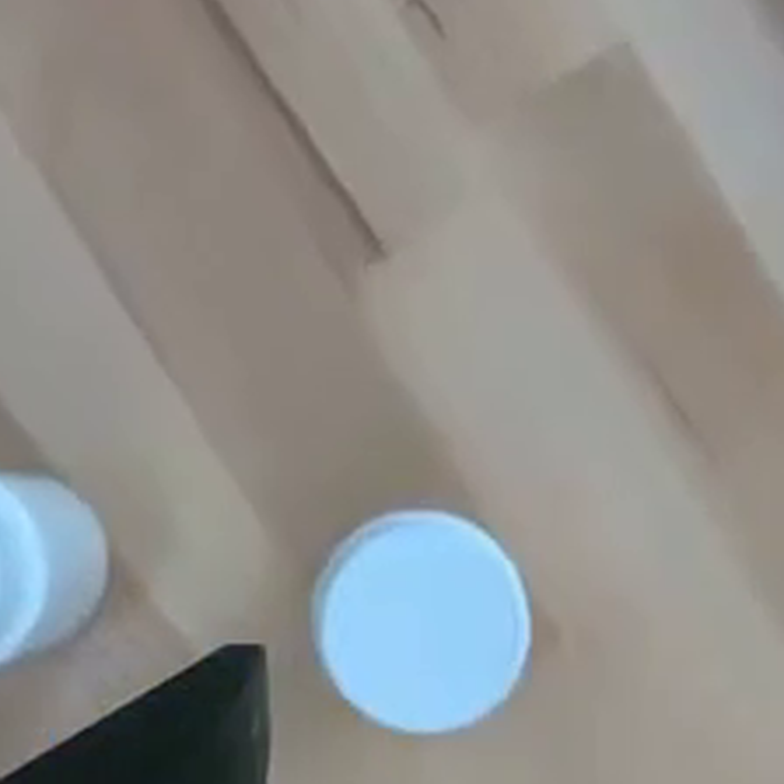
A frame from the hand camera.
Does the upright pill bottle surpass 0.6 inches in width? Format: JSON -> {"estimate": true}
